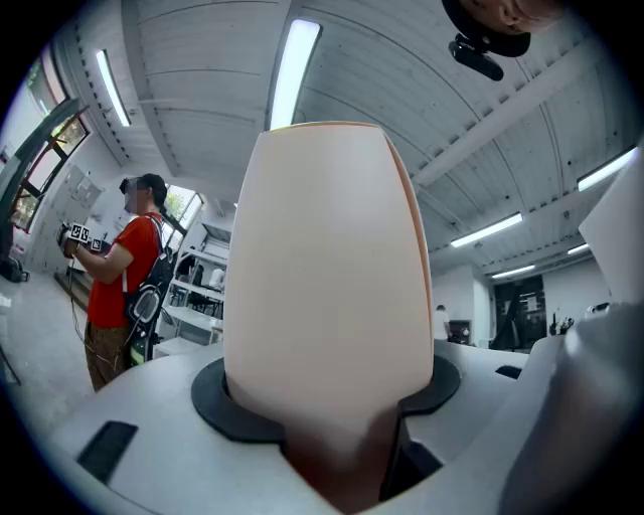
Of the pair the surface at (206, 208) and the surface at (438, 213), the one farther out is the surface at (206, 208).
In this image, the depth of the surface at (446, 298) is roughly 3.70 m.
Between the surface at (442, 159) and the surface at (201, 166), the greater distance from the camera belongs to the surface at (201, 166).
